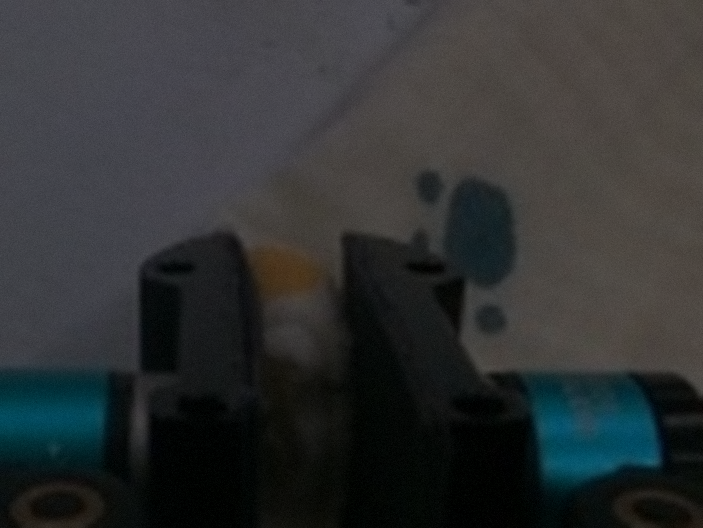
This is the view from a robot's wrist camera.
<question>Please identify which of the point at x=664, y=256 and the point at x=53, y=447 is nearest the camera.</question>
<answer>The point at x=53, y=447 is nearer the lens.</answer>
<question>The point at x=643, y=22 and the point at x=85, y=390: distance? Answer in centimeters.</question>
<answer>About 9.5 centimeters, straight-line.</answer>
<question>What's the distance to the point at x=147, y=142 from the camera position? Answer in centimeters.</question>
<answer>Somewhere near 13.0 centimeters.</answer>
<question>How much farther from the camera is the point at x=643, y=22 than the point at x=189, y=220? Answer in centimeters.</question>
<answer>Around 2.0 centimeters deeper.</answer>
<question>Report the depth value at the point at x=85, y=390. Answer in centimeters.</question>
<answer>I'd estimate 8.0 centimeters.</answer>
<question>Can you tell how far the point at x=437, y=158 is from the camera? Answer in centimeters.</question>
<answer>Roughly 12.1 centimeters from the viewpoint.</answer>
